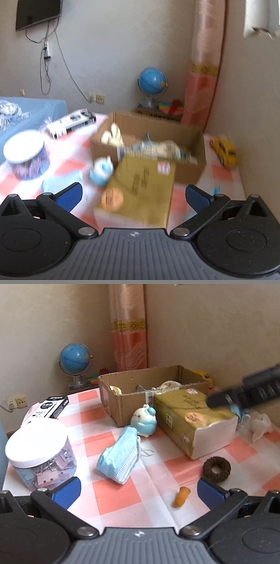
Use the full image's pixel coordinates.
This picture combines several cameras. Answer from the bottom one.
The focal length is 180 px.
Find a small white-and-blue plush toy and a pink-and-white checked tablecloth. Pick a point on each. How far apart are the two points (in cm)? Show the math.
Small white-and-blue plush toy: at (144, 421), depth ≈ 29.9 cm
Pink-and-white checked tablecloth: at (115, 498), depth ≈ 22.3 cm
Gap across the image ≈ 11.3 cm
Depth gap = 29.9 − 22.3 = 7.6 cm
Distance = √(gap across the image² + depth gap²) = √(11.3² + 7.6²) = 13.6 cm
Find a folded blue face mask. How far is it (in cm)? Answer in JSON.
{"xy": [119, 457], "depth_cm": 24.6}
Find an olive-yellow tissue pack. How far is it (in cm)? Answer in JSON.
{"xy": [194, 424], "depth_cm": 24.5}
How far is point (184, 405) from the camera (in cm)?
28.7
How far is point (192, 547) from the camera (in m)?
0.049
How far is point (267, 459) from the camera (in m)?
0.253
